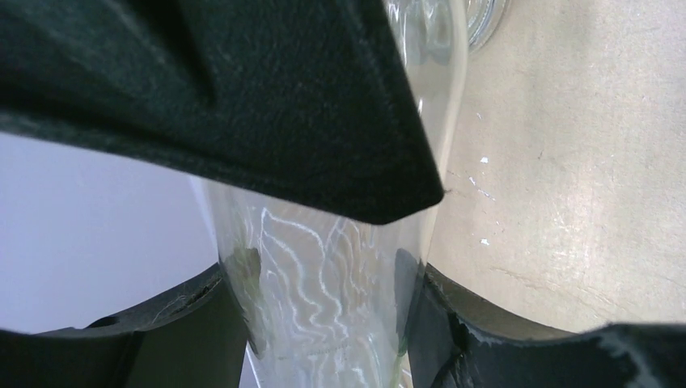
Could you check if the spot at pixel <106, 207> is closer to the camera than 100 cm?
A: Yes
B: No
A
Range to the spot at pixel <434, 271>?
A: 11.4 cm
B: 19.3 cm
A
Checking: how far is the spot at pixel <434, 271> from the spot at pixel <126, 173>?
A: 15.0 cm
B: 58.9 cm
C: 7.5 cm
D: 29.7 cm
B
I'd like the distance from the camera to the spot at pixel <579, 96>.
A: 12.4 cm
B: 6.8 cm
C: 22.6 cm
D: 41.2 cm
C
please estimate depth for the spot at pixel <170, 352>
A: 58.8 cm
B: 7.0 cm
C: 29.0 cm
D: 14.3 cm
B
